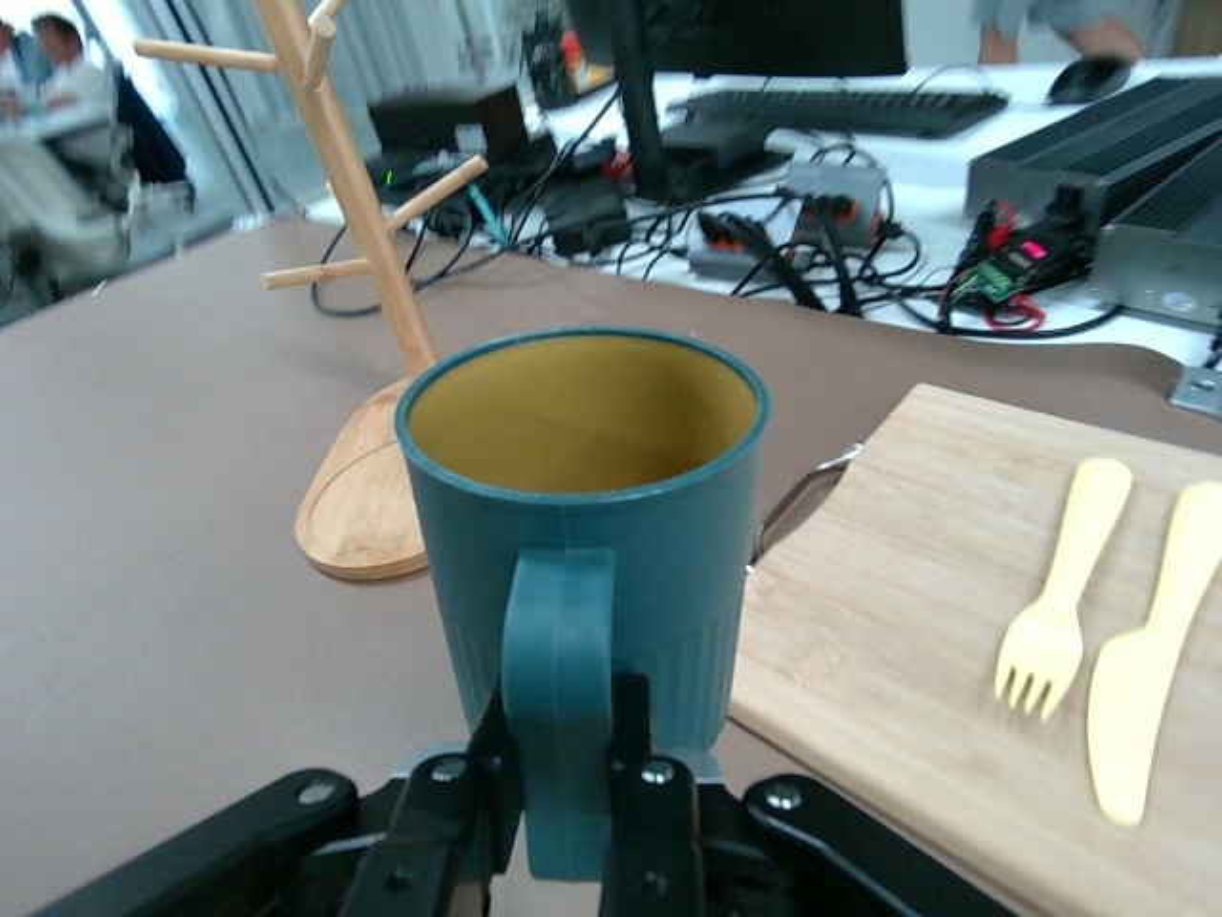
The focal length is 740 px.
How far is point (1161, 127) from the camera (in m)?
0.590
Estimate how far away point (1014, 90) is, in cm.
90.3
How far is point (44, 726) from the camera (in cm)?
37.7
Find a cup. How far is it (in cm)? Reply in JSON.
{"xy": [583, 459], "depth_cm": 20.5}
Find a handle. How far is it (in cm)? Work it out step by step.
Position in the image: (558, 616)
Opposite edges: (507, 713), (610, 714)
Size in pixels = √((610 − 507)² + (714 − 713)²) = 103 px
True size ≈ 1.7 cm
Depth = focal length × true size ÷ size in pixels = 740 × 1.7 ÷ 103 = 12.2 cm
